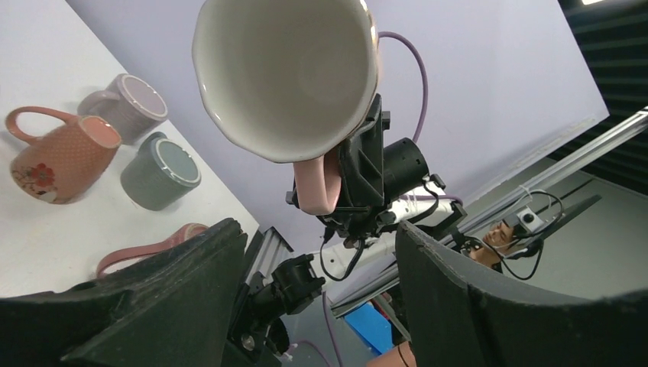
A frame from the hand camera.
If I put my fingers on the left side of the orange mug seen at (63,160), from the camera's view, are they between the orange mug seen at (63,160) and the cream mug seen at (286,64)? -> no
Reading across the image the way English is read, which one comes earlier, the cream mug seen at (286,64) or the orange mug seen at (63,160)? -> the orange mug
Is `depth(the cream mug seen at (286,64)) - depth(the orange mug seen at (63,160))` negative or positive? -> negative
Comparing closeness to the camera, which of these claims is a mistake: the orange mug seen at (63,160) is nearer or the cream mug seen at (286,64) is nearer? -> the orange mug is nearer
